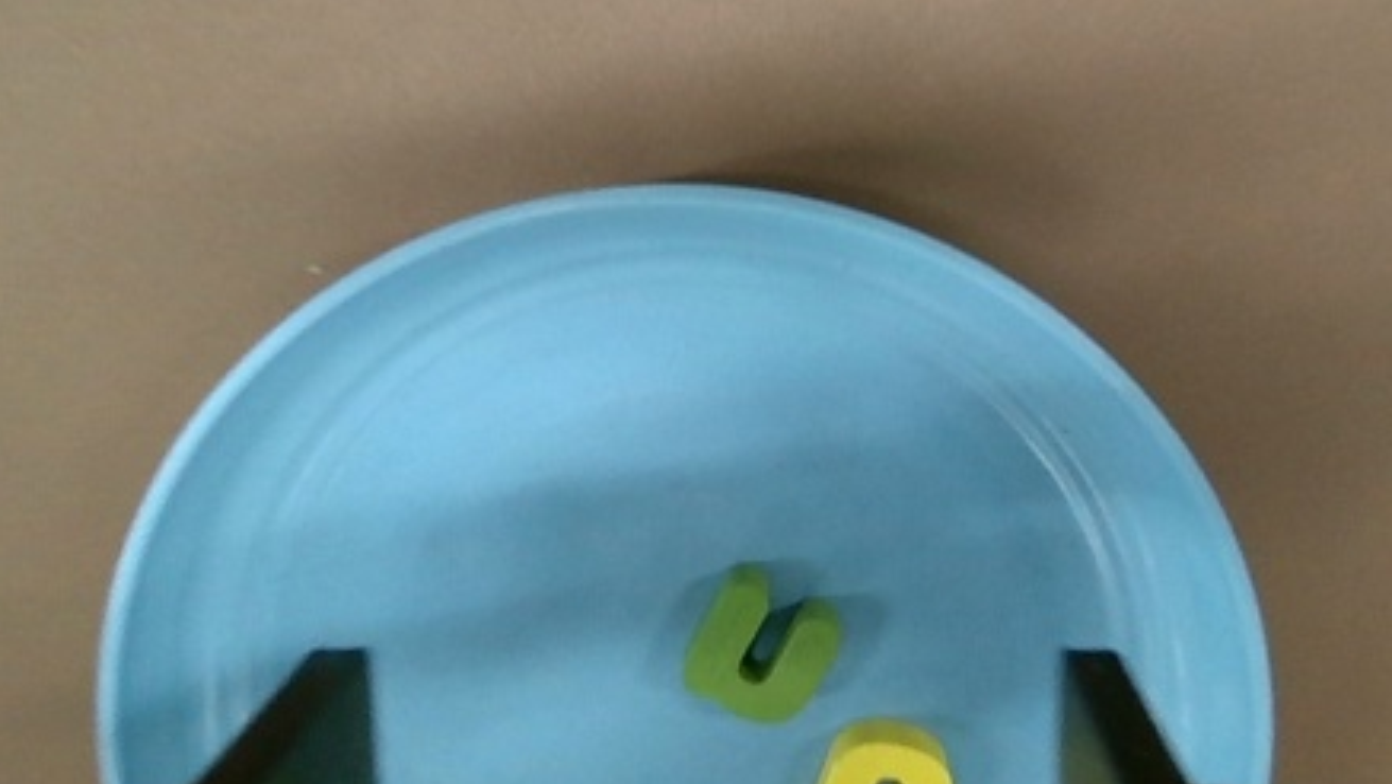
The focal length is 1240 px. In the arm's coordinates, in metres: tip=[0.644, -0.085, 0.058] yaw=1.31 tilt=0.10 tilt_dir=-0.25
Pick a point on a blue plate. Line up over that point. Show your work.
Blue plate: pixel (501, 457)
Going straight down, the gripper lands at: (738, 499)
Gap right in the picture ≈ -0.042 m
Gap up in the picture ≈ 0.010 m
Picture right, in the arm's axes = (cos(yaw), sin(yaw)) = (cos(1.31), sin(1.31)) = (0.258, 0.966)
Picture up, in the arm's axes = (-sin(yaw), cos(yaw)) = (-0.966, 0.258)
Move = gap right · picture right + gap up · picture up = -0.042 · (0.258, 0.966) + 0.010 · (-0.966, 0.258) = (-0.020, -0.038) m
Goal = tip + move = (0.644, -0.085) + (-0.020, -0.038) = (0.624, -0.123) m
Length of the move = √((-0.020)² + (-0.038)²) = 0.043 m
Lined up already (within 0.02 m)? 0.043 ≥ 0.02, so no
